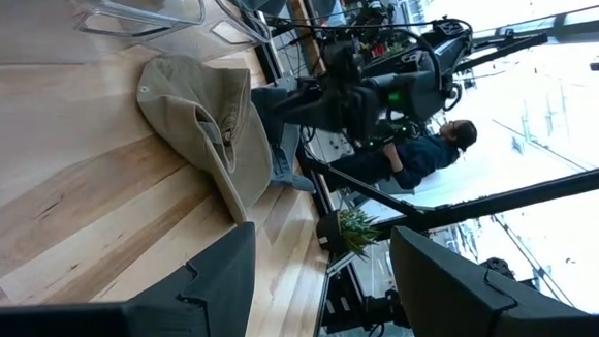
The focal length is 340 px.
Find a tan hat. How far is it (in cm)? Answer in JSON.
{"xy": [210, 140], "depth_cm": 35.8}
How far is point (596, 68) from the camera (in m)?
2.95
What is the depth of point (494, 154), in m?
4.37
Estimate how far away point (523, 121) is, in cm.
424.8
